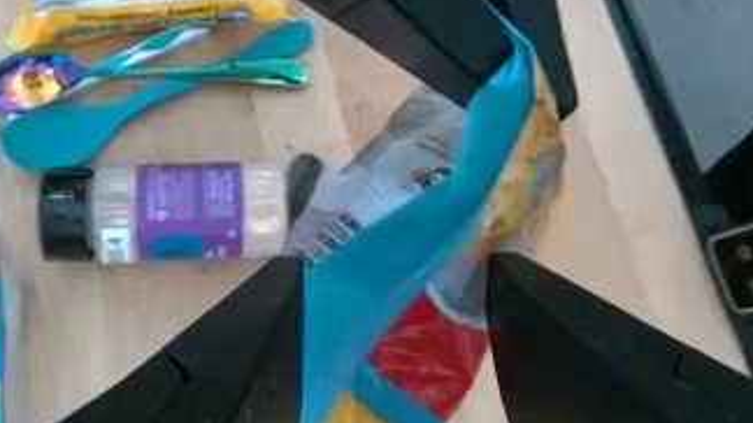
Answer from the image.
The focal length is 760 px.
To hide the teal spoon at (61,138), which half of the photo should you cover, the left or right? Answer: left
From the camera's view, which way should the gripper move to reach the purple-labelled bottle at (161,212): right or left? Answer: left
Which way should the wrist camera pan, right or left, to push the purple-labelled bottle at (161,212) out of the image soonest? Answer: right
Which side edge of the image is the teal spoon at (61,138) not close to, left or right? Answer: right
